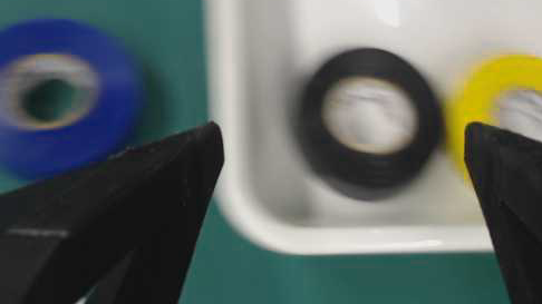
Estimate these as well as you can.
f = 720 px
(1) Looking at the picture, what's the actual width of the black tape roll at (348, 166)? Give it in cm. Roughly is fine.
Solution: 6
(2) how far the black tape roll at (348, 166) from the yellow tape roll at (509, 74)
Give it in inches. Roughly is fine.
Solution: 4
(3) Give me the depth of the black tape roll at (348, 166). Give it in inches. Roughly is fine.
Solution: 12
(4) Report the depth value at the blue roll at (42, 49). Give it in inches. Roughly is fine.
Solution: 13
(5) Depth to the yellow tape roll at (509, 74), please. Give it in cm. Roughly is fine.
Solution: 35
